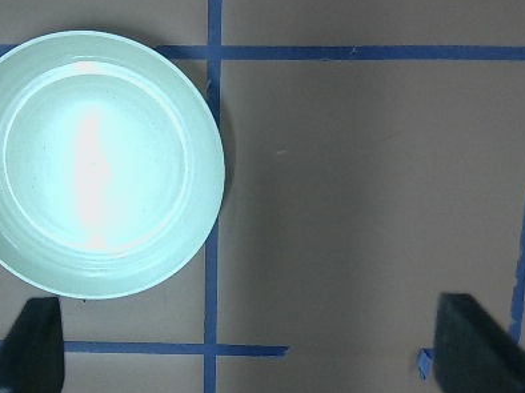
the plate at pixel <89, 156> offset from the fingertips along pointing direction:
30.3 cm
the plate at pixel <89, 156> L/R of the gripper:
left
